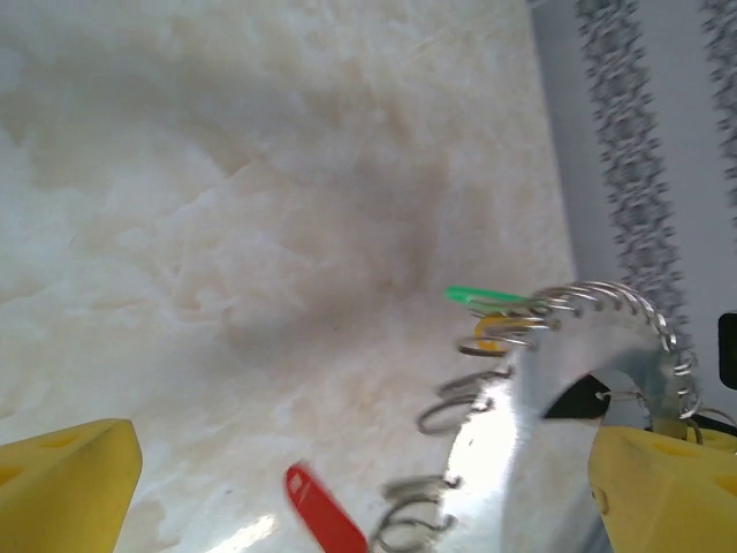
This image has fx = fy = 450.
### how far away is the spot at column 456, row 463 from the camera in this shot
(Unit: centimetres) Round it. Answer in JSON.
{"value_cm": 12}

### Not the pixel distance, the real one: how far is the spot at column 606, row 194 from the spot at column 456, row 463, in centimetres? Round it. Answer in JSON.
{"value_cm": 64}

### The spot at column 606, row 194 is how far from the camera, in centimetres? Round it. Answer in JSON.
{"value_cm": 64}

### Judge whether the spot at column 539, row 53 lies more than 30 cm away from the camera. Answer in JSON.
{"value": true}

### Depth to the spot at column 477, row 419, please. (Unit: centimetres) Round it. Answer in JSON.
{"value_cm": 13}

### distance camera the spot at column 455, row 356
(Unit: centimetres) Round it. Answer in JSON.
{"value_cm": 39}

